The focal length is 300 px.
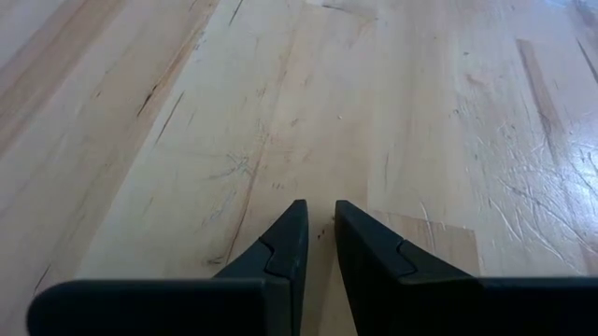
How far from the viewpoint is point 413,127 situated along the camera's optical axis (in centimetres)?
14.0

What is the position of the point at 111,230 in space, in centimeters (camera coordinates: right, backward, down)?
(-6.2, -10.1, 2.1)

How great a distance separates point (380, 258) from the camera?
0.068m

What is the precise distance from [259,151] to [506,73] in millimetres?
147

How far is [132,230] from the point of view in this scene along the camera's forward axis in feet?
0.334

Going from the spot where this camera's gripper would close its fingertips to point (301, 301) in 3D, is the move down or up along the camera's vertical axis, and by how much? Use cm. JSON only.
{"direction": "down", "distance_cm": 2.0}

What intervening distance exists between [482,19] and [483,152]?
4.20 inches

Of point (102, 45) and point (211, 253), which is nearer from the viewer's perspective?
point (211, 253)

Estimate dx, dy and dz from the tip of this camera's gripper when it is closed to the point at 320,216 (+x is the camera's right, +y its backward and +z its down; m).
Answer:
(-0.002, -0.005, 0.000)

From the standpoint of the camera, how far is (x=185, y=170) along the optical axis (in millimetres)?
115

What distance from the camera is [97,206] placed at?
104mm

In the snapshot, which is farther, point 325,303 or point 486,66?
point 486,66

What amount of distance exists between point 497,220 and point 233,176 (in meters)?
0.107

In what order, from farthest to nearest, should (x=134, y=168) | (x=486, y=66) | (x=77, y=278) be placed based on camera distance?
(x=486, y=66) → (x=134, y=168) → (x=77, y=278)

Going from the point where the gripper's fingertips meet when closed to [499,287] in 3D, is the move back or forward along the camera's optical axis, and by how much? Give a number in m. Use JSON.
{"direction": "back", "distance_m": 0.073}

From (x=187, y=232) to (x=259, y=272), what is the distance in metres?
0.053

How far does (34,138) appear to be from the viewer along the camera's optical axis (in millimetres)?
114

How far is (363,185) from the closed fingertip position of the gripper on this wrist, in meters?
0.023

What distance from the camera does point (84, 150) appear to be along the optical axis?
0.374 ft

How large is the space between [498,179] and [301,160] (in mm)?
87

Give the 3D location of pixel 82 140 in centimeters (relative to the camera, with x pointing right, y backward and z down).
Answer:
(-8.2, -11.6, -1.0)

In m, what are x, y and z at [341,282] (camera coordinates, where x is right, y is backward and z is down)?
(0.015, -0.103, 0.039)

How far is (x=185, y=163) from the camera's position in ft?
0.383

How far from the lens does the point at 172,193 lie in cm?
11.0

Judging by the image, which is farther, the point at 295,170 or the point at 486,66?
the point at 486,66

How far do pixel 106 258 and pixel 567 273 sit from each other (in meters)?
0.165

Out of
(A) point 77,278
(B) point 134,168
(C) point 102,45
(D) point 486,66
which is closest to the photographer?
(A) point 77,278
